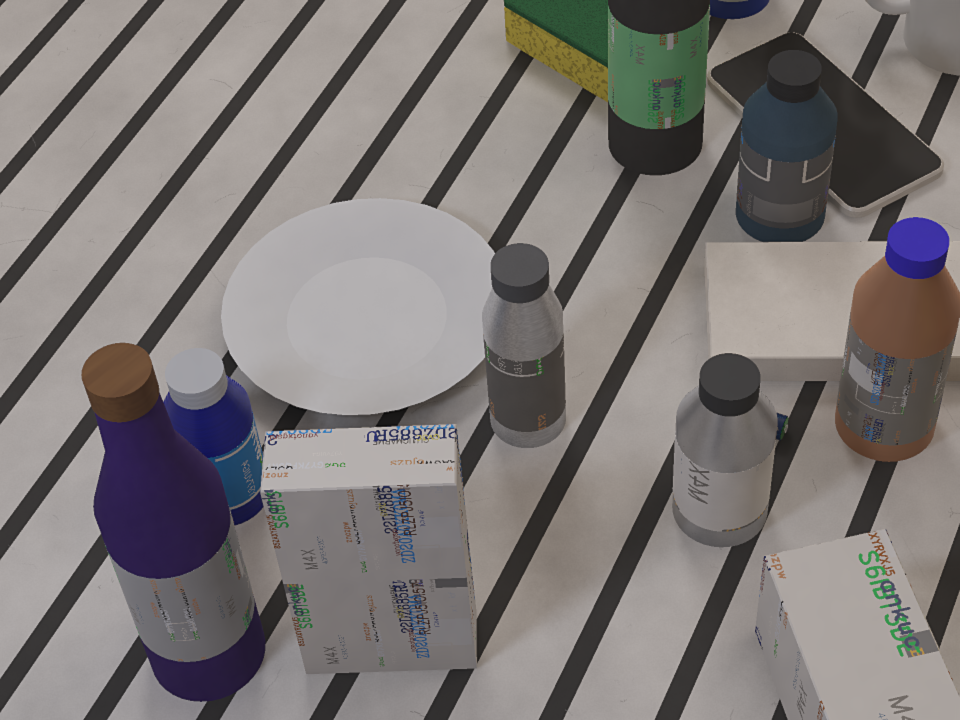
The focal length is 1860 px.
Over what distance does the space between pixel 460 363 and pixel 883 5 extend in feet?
1.278

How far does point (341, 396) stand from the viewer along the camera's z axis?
1.050m

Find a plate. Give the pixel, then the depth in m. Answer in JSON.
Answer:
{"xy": [360, 306], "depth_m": 1.104}

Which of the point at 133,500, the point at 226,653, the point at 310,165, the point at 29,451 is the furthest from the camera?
the point at 310,165

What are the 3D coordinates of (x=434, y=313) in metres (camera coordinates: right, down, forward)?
(-0.027, -0.027, 1.097)

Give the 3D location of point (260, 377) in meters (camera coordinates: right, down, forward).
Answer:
(-0.125, 0.010, 1.057)

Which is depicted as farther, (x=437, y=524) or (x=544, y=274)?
(x=544, y=274)

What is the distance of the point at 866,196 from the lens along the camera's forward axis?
1.133 m

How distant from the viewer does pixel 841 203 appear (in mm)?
1132

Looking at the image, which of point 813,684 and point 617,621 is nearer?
point 813,684

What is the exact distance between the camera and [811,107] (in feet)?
3.456

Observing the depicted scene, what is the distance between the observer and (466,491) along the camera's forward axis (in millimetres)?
1019

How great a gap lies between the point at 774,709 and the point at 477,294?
0.309 metres

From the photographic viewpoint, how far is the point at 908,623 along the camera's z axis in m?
0.870

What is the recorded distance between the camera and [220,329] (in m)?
1.104

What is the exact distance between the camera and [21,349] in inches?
43.41

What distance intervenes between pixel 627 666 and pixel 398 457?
193mm

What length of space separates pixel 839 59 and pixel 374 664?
536mm
